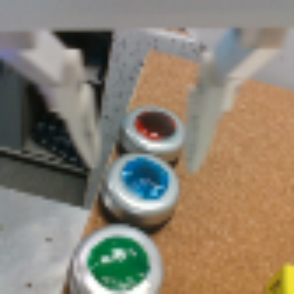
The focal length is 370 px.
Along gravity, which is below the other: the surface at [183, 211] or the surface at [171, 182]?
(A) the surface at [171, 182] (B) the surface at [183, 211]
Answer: B
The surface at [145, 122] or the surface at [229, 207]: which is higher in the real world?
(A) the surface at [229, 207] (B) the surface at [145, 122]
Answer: B
